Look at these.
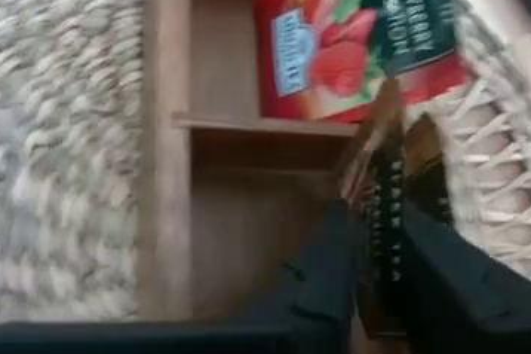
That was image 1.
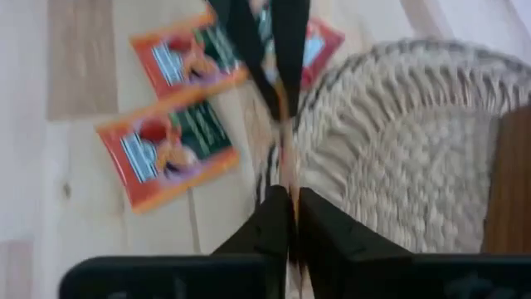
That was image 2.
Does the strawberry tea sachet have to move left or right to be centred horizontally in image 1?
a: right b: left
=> b: left
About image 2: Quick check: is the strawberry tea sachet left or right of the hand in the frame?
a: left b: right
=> a: left
